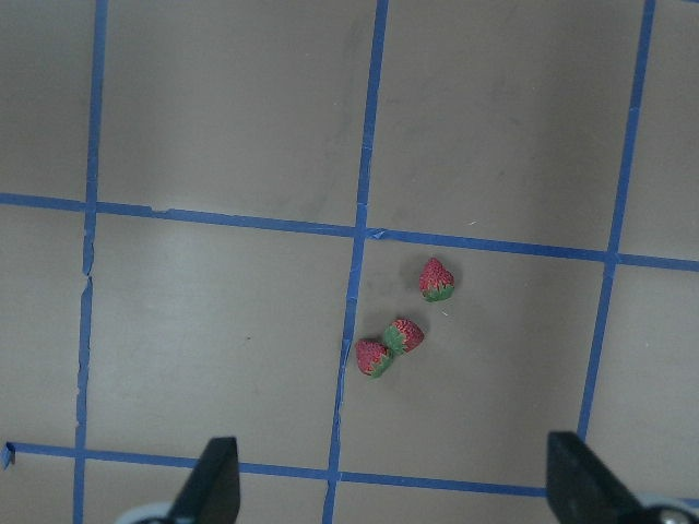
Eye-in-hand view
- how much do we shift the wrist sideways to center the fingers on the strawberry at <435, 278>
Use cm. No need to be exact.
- 6 cm to the right
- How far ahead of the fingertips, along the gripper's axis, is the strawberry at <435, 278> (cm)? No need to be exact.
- Around 29 cm
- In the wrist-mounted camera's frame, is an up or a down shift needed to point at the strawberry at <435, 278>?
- Up
